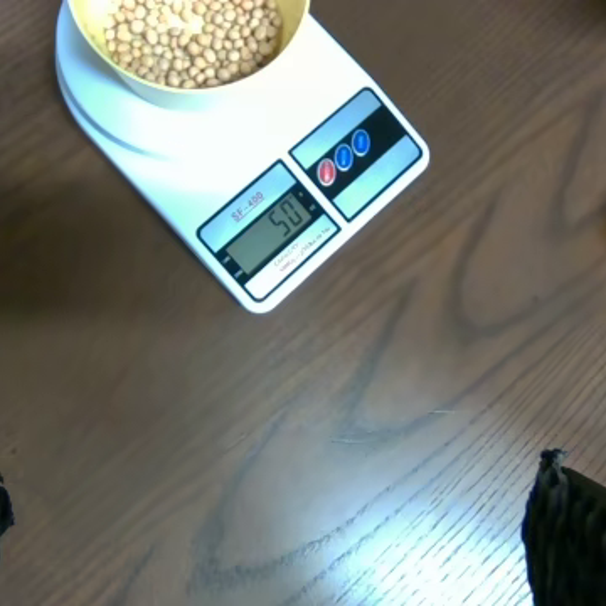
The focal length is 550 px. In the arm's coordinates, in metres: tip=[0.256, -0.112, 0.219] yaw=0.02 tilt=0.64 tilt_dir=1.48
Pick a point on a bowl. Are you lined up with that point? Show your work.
Bowl: at (169, 95)
Going straight down, the gripper lands at: (236, 431)
Error right in the picture ≈ -0.038 m
Error up in the picture ≈ 0.164 m
Picture right, in the arm's axes = (cos(yaw), sin(yaw)) = (cos(0.02), sin(0.02)) = (1.000, 0.020)
Picture up, in the arm's axes = (-sin(yaw), cos(yaw)) = (-0.020, 1.000)
Move = error right * picture right + error up * picture up = -0.038 * (1.000, 0.020) + 0.164 * (-0.020, 1.000) = (-0.041, 0.163) m
Goal = tip + move = (0.256, -0.112) + (-0.041, 0.163) = (0.215, 0.051) m
Distance to move = sqrt((-0.041)^2 + 0.163^2) = 0.168 m
Lined up (within 0.02 m)? 0.168 >= 0.02, so no
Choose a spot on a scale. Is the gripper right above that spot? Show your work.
Scale: at (300, 187)
Going straight down, the gripper lands at: (236, 431)
Error right in the picture ≈ 0.035 m
Error up in the picture ≈ 0.142 m
Picture right, in the arm's axes = (cos(yaw), sin(yaw)) = (cos(0.02), sin(0.02)) = (1.000, 0.020)
Picture up, in the arm's axes = (-sin(yaw), cos(yaw)) = (-0.020, 1.000)
Move = error right * picture right + error up * picture up = 0.035 * (1.000, 0.020) + 0.142 * (-0.020, 1.000) = (0.032, 0.143) m
Goal = tip + move = (0.256, -0.112) + (0.032, 0.143) = (0.288, 0.031) m
Distance to move = sqrt(0.032^2 + 0.143^2) = 0.147 m
Lined up (within 0.02 m)? 0.147 >= 0.02, so no
